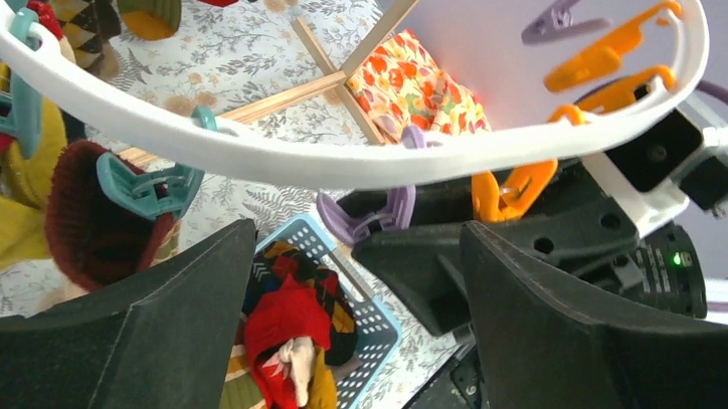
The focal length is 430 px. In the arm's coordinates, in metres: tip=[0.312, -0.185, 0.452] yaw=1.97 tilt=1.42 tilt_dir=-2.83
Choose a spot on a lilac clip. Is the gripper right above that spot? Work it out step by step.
Lilac clip: pixel (350, 228)
Where the gripper would land: (158, 358)
Gap right in the image ≈ 0.010 m
Gap up in the image ≈ 0.010 m
Image right, in the arm's axes = (cos(yaw), sin(yaw)) = (cos(1.97), sin(1.97)) = (-0.389, 0.921)
Image up, in the arm's axes = (-sin(yaw), cos(yaw)) = (-0.921, -0.389)
Move = gap right * image right + gap up * image up = 0.010 * (-0.389, 0.921) + 0.010 * (-0.921, -0.389) = (-0.013, 0.005) m
New position = tip + move = (0.312, -0.185) + (-0.013, 0.005) = (0.299, -0.180) m
Distance to move = sqrt((-0.013)^2 + 0.005^2) = 0.014 m
Lined up (within 0.02 m)? 0.014 < 0.02, so yes
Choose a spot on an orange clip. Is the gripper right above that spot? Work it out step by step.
Orange clip: pixel (596, 62)
Where the gripper would land: (158, 358)
Gap right in the image ≈ 0.123 m
Gap up in the image ≈ 0.106 m
Image right, in the arm's axes = (cos(yaw), sin(yaw)) = (cos(1.97), sin(1.97)) = (-0.389, 0.921)
Image up, in the arm's axes = (-sin(yaw), cos(yaw)) = (-0.921, -0.389)
Move = gap right * image right + gap up * image up = 0.123 * (-0.389, 0.921) + 0.106 * (-0.921, -0.389) = (-0.145, 0.072) m
New position = tip + move = (0.312, -0.185) + (-0.145, 0.072) = (0.167, -0.113) m
Distance to move = sqrt((-0.145)^2 + 0.072^2) = 0.162 m
Lined up (within 0.02 m)? 0.162 >= 0.02, so no
